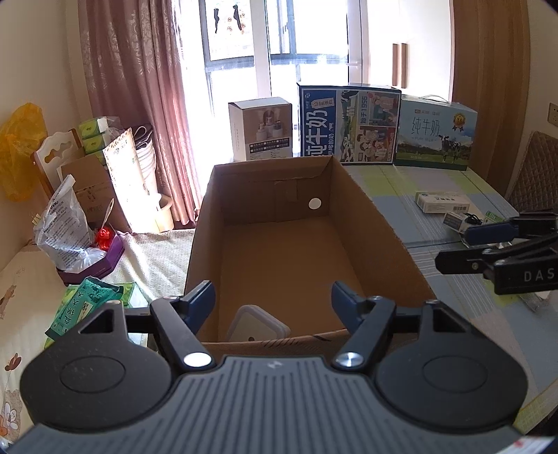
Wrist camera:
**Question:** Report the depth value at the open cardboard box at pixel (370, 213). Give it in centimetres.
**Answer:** Roughly 31.5 centimetres

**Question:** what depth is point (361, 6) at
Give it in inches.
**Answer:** Roughly 45.5 inches

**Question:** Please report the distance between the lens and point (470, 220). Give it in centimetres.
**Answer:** Roughly 45.3 centimetres

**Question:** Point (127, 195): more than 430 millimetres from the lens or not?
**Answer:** Yes

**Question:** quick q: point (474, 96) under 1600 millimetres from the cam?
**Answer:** Yes

